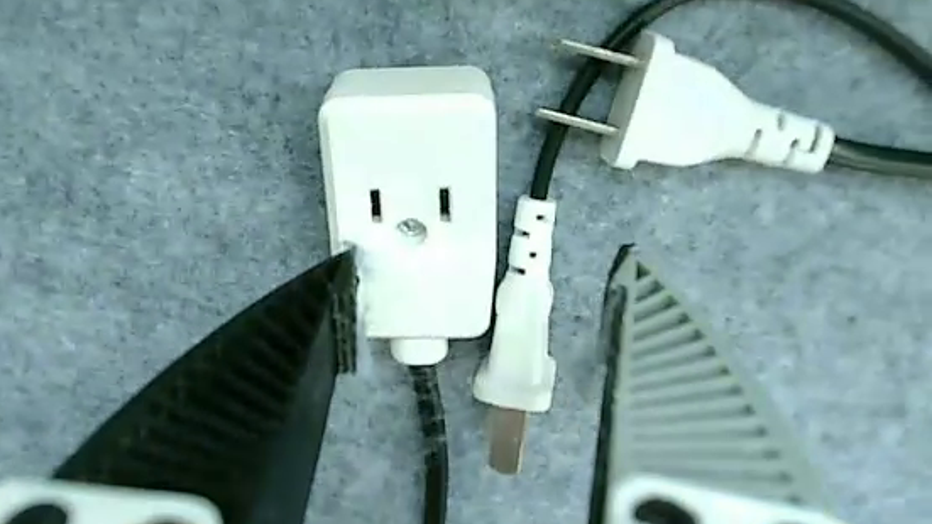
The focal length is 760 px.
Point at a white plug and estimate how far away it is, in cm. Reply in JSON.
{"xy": [408, 134], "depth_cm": 13.6}
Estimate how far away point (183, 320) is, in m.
0.170
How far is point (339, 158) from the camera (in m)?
0.139
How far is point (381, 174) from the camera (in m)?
0.140
